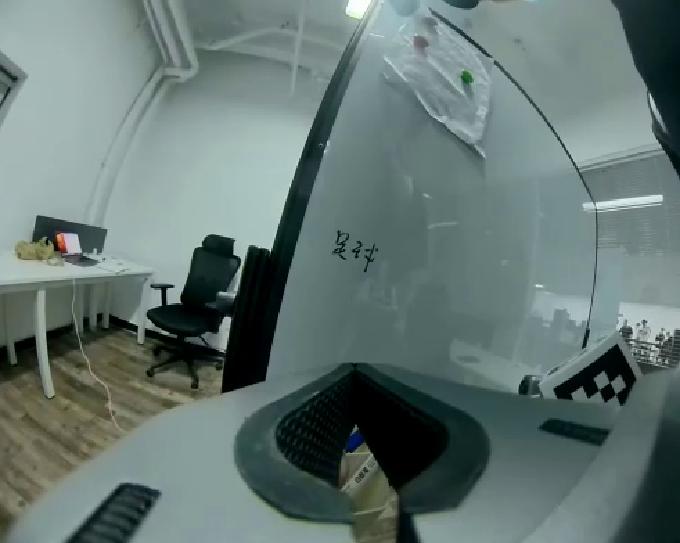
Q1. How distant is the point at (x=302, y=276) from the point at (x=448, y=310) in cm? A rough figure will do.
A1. I'd say 19 cm.

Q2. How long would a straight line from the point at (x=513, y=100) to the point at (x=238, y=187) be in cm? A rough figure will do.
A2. Straight line: 215 cm.

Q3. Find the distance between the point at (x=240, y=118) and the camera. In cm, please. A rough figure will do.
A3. The point at (x=240, y=118) sits about 180 cm away.

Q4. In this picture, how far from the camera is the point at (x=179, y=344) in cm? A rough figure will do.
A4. Looks like 156 cm.

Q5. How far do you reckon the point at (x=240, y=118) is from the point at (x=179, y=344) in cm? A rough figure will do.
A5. About 228 cm apart.

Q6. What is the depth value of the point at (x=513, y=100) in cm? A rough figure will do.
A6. Its depth is about 29 cm.

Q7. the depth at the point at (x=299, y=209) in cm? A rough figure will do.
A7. Somewhere near 19 cm.

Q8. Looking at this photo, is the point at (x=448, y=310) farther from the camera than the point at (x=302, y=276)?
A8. Yep

